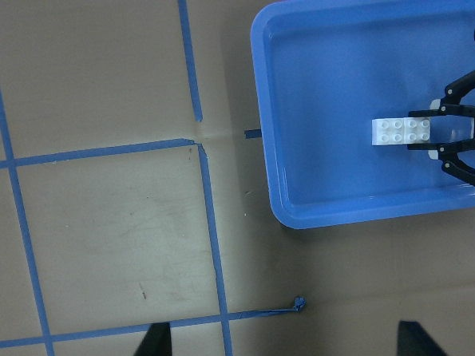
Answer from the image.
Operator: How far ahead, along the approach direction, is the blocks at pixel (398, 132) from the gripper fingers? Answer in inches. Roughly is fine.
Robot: 12 in
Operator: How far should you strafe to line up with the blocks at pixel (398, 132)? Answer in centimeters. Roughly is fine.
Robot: 16 cm right
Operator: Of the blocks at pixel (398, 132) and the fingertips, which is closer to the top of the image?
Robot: the blocks at pixel (398, 132)
